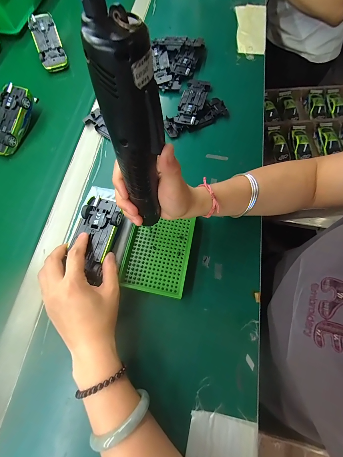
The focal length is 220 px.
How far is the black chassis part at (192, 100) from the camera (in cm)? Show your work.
Edges: (200, 80), (185, 125)
True size ≈ 9.3 cm
Apparent size = √((200 - 185)² + (125 - 80)²) = 47 px
Depth = focal length × true size / apparent size = 220 × 9.3 / 47 = 43.5 cm
